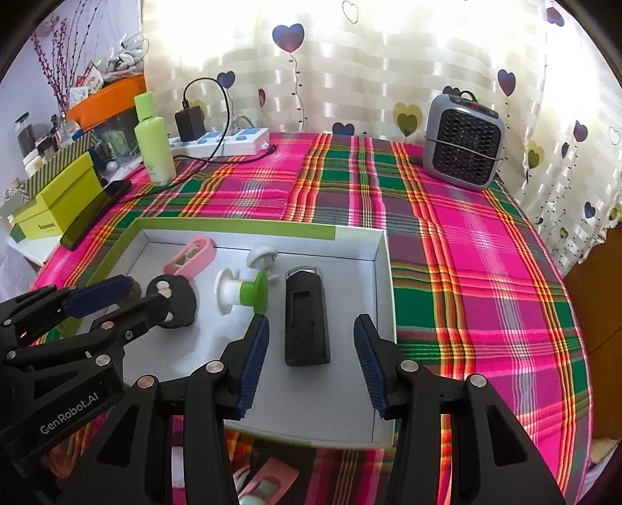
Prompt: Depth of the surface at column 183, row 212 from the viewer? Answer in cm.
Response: 25.5 centimetres

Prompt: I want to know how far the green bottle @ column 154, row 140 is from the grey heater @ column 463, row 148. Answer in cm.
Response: 43.3 centimetres

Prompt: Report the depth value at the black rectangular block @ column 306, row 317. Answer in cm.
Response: 14.2 centimetres

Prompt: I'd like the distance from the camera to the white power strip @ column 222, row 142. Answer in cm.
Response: 35.3 centimetres

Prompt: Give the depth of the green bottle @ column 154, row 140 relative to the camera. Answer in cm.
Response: 26.2 centimetres

